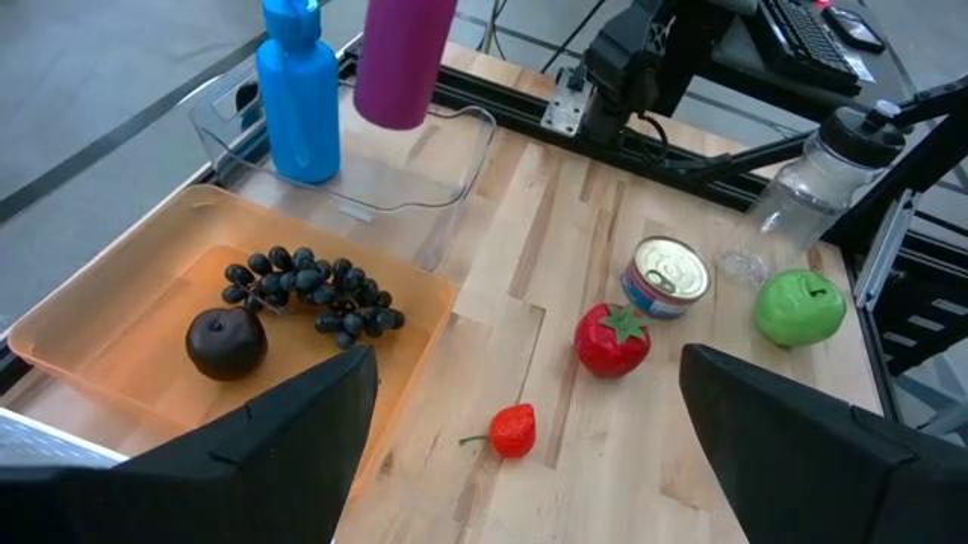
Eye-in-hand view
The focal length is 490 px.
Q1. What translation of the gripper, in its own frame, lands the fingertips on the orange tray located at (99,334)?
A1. Left: 12.6 inches, then down: 4.7 inches, then forward: 9.7 inches

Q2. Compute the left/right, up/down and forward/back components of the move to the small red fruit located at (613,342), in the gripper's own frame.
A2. Right: 3.8 inches, then down: 5.5 inches, then forward: 11.0 inches

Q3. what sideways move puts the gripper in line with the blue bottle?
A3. Left: 7.2 inches

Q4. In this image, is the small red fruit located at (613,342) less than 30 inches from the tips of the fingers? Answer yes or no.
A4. Yes

